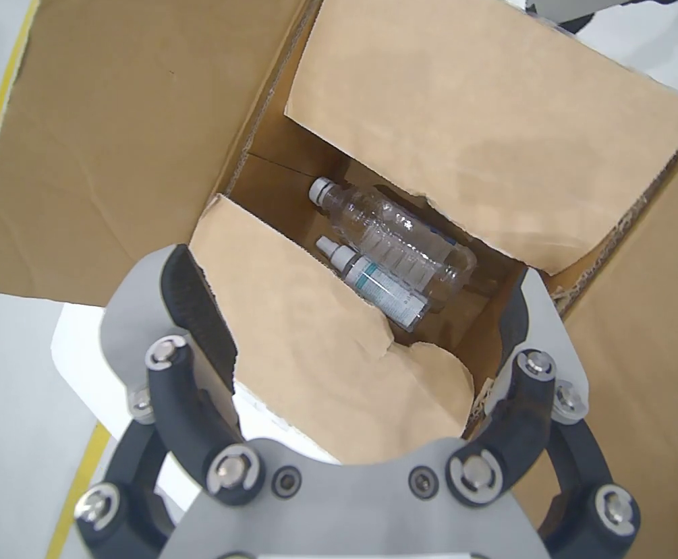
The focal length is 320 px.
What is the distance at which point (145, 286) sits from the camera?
0.098 metres

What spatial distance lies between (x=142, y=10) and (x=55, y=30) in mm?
47

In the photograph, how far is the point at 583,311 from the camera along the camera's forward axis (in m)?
0.174

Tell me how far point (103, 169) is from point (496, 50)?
0.262 meters

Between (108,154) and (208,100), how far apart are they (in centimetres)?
7.4

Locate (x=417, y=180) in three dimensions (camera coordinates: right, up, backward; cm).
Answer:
(5.7, 7.2, -22.8)

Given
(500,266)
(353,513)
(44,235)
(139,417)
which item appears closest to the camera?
(353,513)

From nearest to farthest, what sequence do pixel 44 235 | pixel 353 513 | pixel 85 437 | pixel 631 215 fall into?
pixel 353 513
pixel 631 215
pixel 44 235
pixel 85 437

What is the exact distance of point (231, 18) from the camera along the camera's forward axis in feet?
0.656

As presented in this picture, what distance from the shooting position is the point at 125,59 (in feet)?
0.600

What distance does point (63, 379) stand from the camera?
5.163 feet

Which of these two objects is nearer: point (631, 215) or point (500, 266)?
point (631, 215)

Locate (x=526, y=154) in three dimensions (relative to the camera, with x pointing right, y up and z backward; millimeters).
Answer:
(118, 78, -189)

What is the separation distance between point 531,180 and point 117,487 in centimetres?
23.4

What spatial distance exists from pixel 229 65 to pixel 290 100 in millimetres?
55

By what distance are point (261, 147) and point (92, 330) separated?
0.464m

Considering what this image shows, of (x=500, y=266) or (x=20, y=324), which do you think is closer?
(x=500, y=266)

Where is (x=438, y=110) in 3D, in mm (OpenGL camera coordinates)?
(68, 115, -206)

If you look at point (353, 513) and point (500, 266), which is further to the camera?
point (500, 266)

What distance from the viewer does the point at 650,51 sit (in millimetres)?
237

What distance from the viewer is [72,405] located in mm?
1571

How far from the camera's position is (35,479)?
176.9 centimetres

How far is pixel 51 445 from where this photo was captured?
1.673 m
